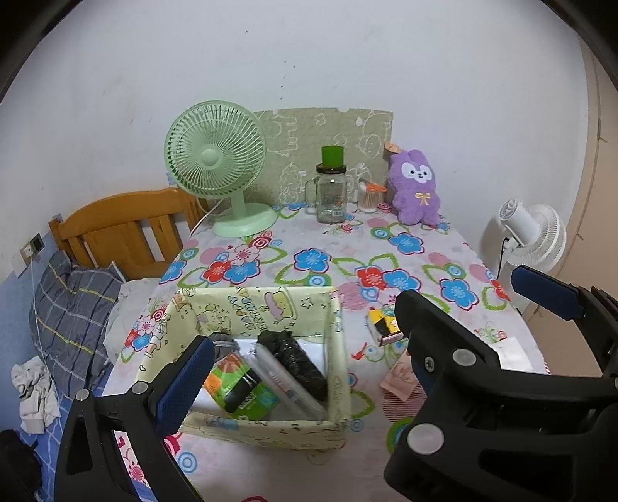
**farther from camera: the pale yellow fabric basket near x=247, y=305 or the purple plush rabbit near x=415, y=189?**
The purple plush rabbit is further.

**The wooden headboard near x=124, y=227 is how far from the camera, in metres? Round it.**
Roughly 0.68 metres from the viewpoint.

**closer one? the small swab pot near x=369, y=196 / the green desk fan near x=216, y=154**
The green desk fan is nearer the lens.

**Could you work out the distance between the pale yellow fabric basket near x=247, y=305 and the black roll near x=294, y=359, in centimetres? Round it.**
That's roughly 8 centimetres.

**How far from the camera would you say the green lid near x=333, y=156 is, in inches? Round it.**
Around 19 inches.

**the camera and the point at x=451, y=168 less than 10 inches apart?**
Nope.

